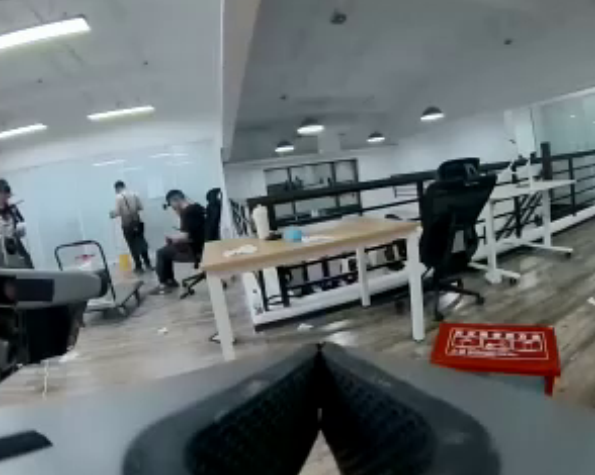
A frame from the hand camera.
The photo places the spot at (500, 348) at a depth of 0.76 meters.
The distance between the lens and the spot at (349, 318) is 2.28 meters.
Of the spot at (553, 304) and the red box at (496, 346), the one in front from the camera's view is the red box at (496, 346).
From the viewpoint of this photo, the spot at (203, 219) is 3.36 meters away.
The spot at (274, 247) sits 1.59 meters from the camera.
